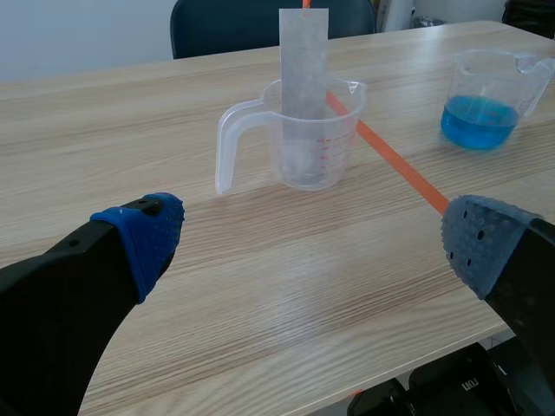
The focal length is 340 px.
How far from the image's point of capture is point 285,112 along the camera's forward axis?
30.4cm

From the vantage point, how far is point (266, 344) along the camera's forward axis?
0.23 meters

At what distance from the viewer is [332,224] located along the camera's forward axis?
1.018ft

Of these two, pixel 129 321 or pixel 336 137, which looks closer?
pixel 129 321

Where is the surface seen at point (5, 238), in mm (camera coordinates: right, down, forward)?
(-240, 21, 294)

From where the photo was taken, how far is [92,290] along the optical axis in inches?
3.03

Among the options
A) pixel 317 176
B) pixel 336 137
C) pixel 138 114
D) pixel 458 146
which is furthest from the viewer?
pixel 138 114

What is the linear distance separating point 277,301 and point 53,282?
197mm

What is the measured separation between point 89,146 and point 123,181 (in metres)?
0.09

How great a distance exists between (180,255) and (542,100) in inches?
21.77

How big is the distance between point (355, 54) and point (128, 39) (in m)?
0.75

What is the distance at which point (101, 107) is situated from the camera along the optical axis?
0.48 meters

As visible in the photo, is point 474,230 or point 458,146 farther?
point 458,146

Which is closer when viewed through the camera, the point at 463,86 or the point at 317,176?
the point at 317,176

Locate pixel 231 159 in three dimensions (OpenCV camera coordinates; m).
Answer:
(-0.044, -0.050, 0.307)

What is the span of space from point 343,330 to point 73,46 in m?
1.17

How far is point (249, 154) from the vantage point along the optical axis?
39.1 cm

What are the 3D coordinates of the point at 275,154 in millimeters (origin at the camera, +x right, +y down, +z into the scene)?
(-5, -56, 321)

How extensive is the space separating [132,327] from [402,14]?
5.809 feet

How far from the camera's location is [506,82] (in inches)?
13.70

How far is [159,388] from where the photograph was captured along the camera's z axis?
207mm

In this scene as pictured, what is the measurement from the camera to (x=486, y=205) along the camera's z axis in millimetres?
92

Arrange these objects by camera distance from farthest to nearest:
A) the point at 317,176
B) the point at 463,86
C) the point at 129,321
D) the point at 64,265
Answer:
the point at 463,86, the point at 317,176, the point at 129,321, the point at 64,265
